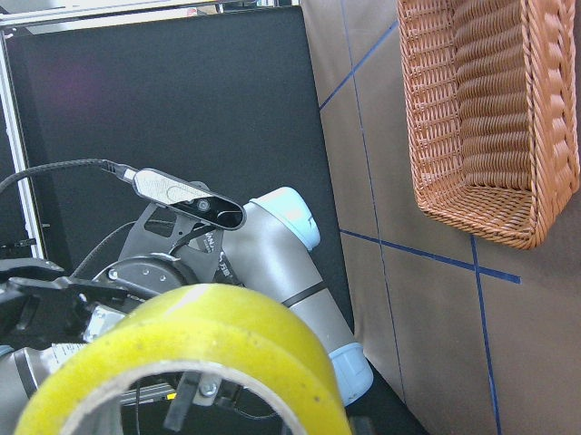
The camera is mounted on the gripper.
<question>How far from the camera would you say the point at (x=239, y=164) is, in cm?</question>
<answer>About 138.2 cm.</answer>
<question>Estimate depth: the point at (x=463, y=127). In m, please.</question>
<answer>About 0.543 m.</answer>
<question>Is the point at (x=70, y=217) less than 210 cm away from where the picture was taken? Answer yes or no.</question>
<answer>Yes.</answer>
